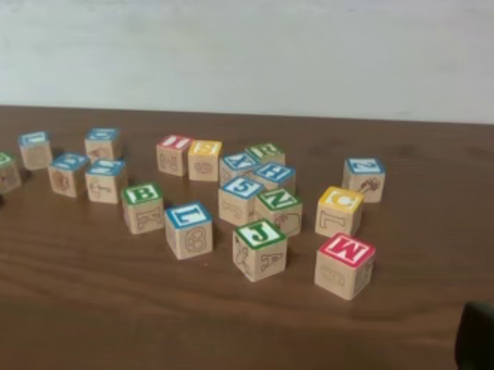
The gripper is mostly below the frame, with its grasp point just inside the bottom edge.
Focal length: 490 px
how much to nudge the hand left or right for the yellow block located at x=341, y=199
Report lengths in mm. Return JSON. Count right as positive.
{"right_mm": 116}
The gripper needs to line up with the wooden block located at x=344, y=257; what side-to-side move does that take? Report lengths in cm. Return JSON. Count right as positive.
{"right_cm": 10.1}
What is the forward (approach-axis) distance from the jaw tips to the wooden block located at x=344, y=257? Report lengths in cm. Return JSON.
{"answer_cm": 21.0}
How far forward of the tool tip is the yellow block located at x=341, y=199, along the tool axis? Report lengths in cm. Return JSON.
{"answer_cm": 28.1}
